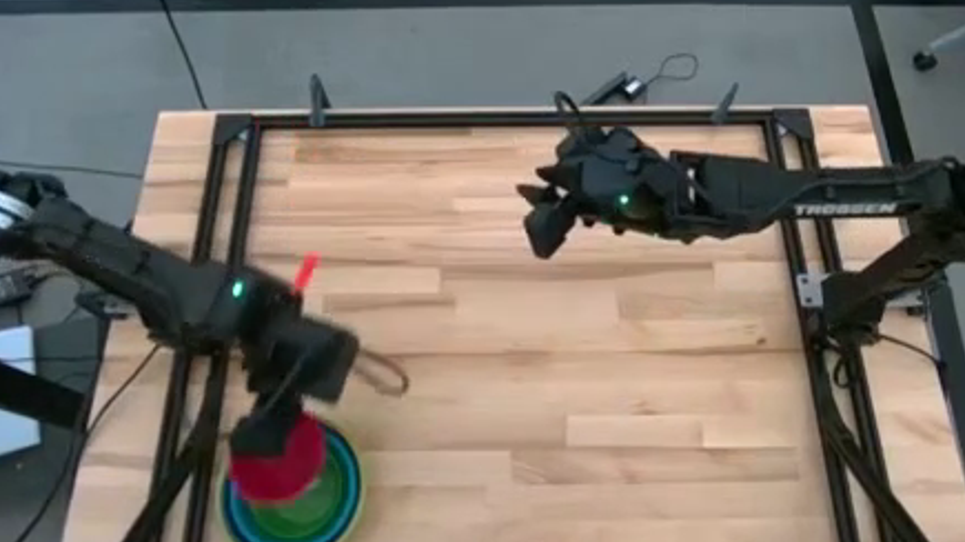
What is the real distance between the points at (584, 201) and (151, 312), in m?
0.548
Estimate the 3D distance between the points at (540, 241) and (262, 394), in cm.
36.4
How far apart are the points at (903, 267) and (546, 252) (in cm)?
40.2
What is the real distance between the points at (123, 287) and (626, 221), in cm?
59.0
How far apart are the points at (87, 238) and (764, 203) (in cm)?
64.4
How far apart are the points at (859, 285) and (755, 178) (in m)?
0.311
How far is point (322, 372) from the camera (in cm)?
73.0
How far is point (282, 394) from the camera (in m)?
0.807
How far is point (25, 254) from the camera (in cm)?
69.4
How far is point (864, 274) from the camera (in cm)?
87.5
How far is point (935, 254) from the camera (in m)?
0.724
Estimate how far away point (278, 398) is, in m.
0.809
